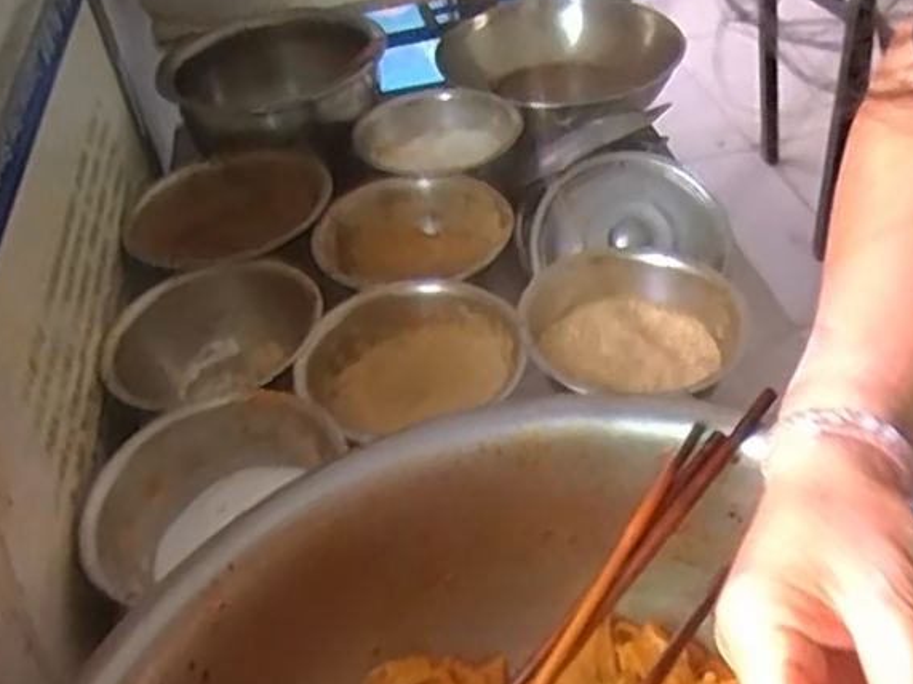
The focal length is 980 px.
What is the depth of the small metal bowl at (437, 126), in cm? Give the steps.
Opposite edges: (352, 135), (523, 128)
Actual size ≈ 19.3 cm
Size in the image = √((523 - 352)² + (135 - 128)²) = 171 px
Depth = focal length · actual size / size in the image = 980 · 19.3 / 171 = 110.6 cm
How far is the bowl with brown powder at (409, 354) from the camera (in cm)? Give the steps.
Opposite edges: (295, 390), (516, 319)
Actual size ≈ 19.5 cm
Size in the image = √((516 - 295)² + (390 - 319)²) = 232 px
Depth = focal length · actual size / size in the image = 980 · 19.5 / 232 = 82.4 cm
